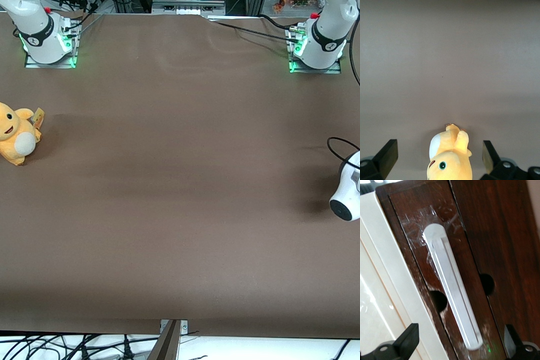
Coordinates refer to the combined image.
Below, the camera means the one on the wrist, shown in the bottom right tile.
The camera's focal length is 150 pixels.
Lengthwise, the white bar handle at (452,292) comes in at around 21.4 cm.
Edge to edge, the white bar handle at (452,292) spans 3.1 cm.
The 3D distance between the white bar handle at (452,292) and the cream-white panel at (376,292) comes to 11.1 cm.
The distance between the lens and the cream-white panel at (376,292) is 21.0 cm.
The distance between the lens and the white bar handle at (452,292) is 21.8 cm.
